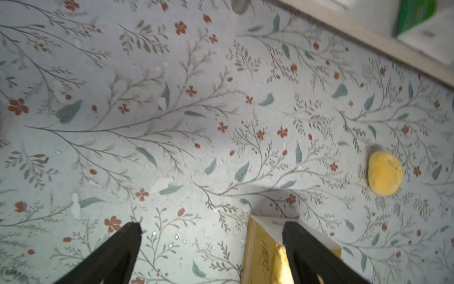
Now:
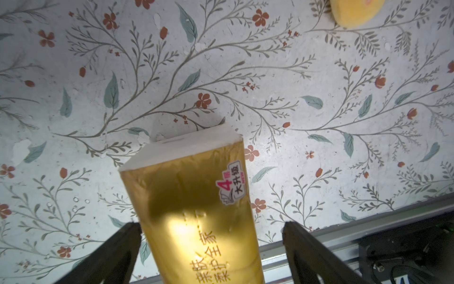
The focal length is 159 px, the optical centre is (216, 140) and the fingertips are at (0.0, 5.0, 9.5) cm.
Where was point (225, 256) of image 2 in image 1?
out of view
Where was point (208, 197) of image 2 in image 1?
out of view
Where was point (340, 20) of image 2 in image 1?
[373, 187]
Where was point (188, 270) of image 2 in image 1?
out of view
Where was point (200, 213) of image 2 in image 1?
out of view
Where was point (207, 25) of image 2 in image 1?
[307, 158]
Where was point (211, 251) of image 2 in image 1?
out of view
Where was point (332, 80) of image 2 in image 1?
[361, 215]
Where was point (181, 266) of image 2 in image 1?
out of view
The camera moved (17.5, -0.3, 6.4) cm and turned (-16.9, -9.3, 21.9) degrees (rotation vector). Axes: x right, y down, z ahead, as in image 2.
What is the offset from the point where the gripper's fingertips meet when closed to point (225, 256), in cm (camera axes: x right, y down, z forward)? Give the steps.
Same point in image 1: out of view, so can't triangulate
Depth ≈ 11.0 cm
Right of the camera ≈ 0.7 cm
Down from the camera ≈ 7.5 cm
From the fingertips = (right, down, depth) - fingertips = (0.7, 7.5, 11.0) - (0.0, 5.0, 9.5) = (0.7, 2.5, 1.5) cm
Between the fingers? no
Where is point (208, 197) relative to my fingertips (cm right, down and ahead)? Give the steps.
Same point in image 1: out of view, so can't triangulate
Depth ≈ 10.0 cm
Right of the camera ≈ -0.5 cm
Down from the camera ≈ 3.4 cm
From the fingertips = (right, down, depth) - fingertips = (-0.5, 3.4, 10.0) - (0.0, 5.0, 9.5) = (-0.5, -1.6, 0.5) cm
Between the fingers? maybe
